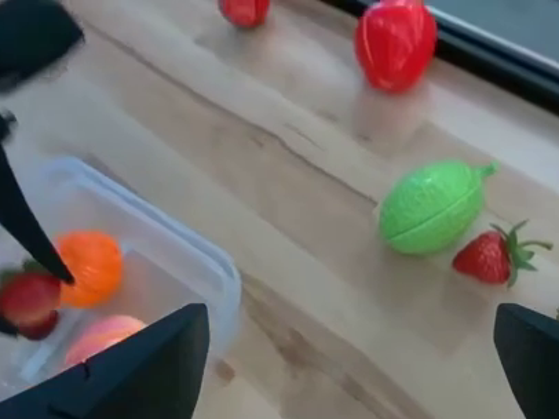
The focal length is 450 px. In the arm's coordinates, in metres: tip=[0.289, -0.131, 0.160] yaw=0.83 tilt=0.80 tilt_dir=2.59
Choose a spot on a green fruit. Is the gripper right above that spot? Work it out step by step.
Green fruit: at (430, 207)
Where the gripper would land: (397, 396)
Error right in the picture ~ 0.027 m
Error up in the picture ~ 0.098 m
Picture right, in the arm's axes = (cos(yaw), sin(yaw)) = (cos(0.83), sin(0.83)) = (0.675, 0.738)
Picture up, in the arm's axes = (-sin(yaw), cos(yaw)) = (-0.738, 0.675)
Move = error right * picture right + error up * picture up = 0.027 * (0.675, 0.738) + 0.098 * (-0.738, 0.675) = (-0.054, 0.086) m
Goal = tip + move = (0.289, -0.131) + (-0.054, 0.086) = (0.235, -0.045) m
Length of the move = sqrt((-0.054)**2 + 0.086**2) = 0.102 m
Lined up (within 0.02 m)? 0.102 >= 0.02, so no
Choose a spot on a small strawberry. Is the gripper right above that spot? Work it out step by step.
Small strawberry: at (26, 294)
Where the gripper would land: (397, 396)
Error right in the picture ~ -0.158 m
Error up in the picture ~ 0.035 m
Picture right, in the arm's axes = (cos(yaw), sin(yaw)) = (cos(0.83), sin(0.83)) = (0.675, 0.738)
Picture up, in the arm's axes = (-sin(yaw), cos(yaw)) = (-0.738, 0.675)
Move = error right * picture right + error up * picture up = -0.158 * (0.675, 0.738) + 0.035 * (-0.738, 0.675) = (-0.132, -0.093) m
Goal = tip + move = (0.289, -0.131) + (-0.132, -0.093) = (0.157, -0.224) m
Length of the move = sqrt((-0.132)**2 + (-0.093)**2) = 0.161 m
Lined up (within 0.02 m)? 0.161 >= 0.02, so no
